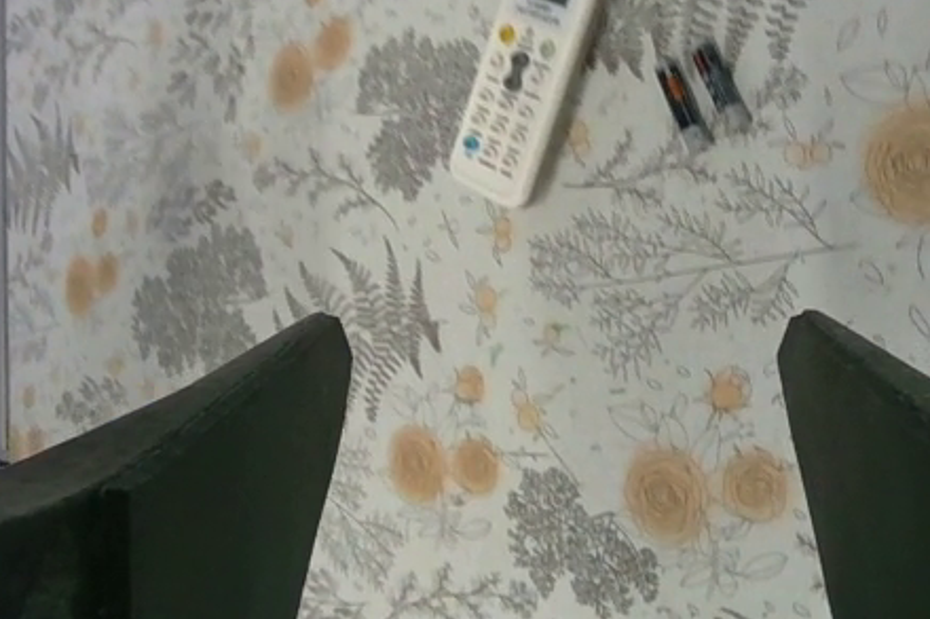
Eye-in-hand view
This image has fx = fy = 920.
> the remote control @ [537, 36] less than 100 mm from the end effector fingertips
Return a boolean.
False
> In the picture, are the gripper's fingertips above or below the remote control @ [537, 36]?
Below
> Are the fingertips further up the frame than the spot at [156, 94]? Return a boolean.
False
